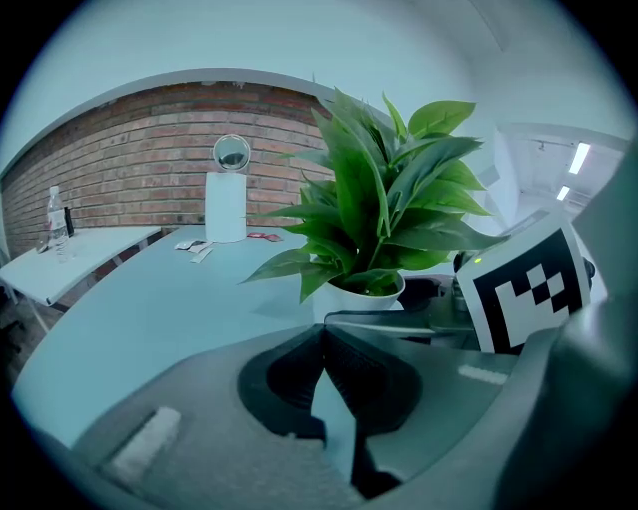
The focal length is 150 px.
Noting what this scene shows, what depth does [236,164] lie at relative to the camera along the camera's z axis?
1.454 feet

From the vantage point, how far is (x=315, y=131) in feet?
1.928

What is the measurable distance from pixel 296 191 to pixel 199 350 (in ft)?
2.238

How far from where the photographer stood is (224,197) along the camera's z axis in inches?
15.13

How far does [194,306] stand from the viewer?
7.00 inches

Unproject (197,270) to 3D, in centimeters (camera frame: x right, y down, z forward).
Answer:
(-24.9, 3.3, 26.2)

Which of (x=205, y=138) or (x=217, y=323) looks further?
(x=205, y=138)

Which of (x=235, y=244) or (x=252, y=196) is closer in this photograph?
(x=235, y=244)

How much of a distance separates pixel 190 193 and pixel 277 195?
39.4cm

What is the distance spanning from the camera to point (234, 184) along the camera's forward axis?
1.270 ft

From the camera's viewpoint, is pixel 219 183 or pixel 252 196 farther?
pixel 252 196

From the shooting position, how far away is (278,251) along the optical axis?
1.384 feet

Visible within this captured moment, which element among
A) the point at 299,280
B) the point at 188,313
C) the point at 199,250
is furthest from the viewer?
the point at 199,250

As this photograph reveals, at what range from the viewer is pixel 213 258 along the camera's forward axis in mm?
321

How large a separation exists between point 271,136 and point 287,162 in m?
0.138

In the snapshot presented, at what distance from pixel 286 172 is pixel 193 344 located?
2.261 feet

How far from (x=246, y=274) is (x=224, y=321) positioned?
0.126 m

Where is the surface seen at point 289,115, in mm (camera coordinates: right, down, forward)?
(-134, -623, 522)

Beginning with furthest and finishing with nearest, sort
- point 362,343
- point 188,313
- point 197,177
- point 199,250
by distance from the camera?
1. point 197,177
2. point 199,250
3. point 188,313
4. point 362,343

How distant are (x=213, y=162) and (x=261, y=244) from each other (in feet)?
1.473

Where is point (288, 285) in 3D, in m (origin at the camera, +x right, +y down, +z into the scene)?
(-0.056, 0.056, 0.272)

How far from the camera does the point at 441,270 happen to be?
0.451 meters

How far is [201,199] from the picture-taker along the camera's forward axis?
540mm
